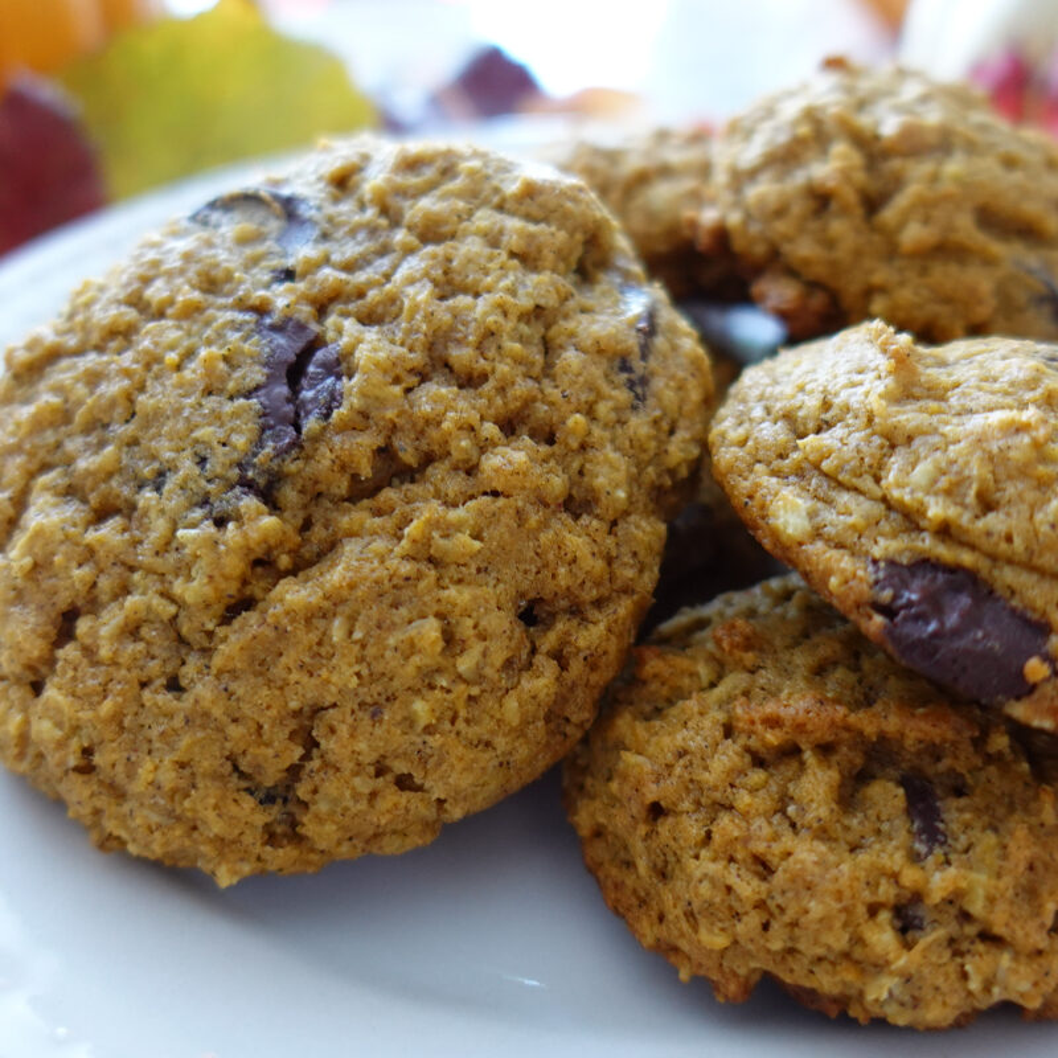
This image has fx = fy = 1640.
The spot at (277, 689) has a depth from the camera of 0.160 metres.
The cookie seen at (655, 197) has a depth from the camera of 0.214 metres.
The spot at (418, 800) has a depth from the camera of 0.164 metres.
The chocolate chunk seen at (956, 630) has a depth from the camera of 0.150 metres.
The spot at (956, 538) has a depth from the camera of 0.152 metres.
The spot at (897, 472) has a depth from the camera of 0.156 metres.
